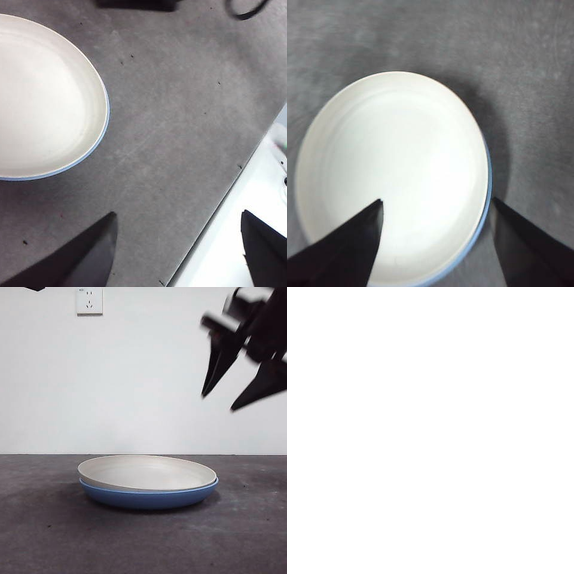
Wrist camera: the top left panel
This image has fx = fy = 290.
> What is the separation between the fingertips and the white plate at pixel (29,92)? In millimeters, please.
The white plate at pixel (29,92) sits 272mm from the gripper's fingertips.
